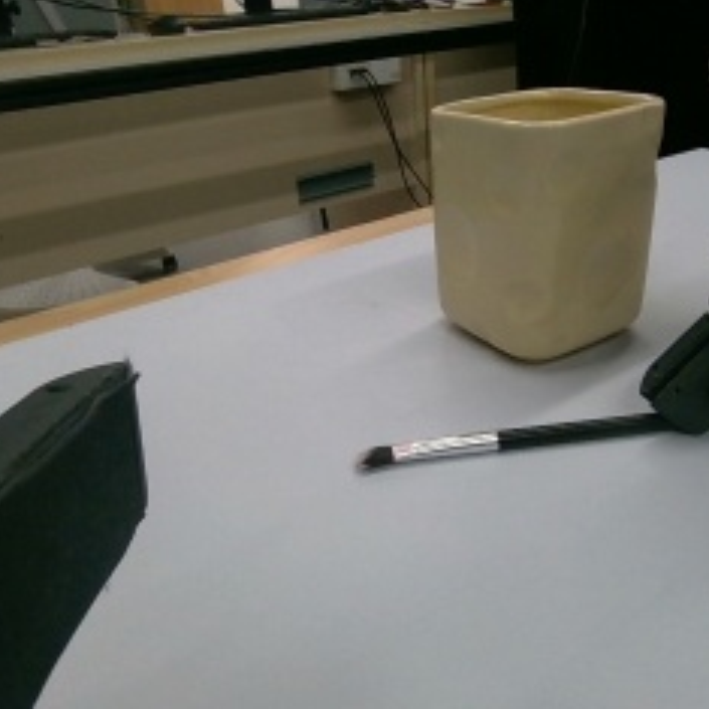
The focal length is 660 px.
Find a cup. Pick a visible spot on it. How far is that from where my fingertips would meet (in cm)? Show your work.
Where the fingertips would meet: at (434, 390), depth ~ 11.4 cm
Cup: at (544, 215), depth ~ 26.5 cm
Forward = object depth - fingertip depth = 26.5 - 11.4 = 15.1 cm
Right of the fingertips ~ 5.7 cm
Down from the fingertips ~ -6.1 cm
Total distance = sqrt(forward**2 + right**2 + down**2) = sqrt(15.1**2 + 5.7**2 + (-6.1)**2) = 17.3 cm
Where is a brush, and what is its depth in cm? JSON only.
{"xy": [508, 438], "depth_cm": 25.2}
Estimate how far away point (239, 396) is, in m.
0.302
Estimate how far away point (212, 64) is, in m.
1.063
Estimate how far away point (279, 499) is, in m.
0.237
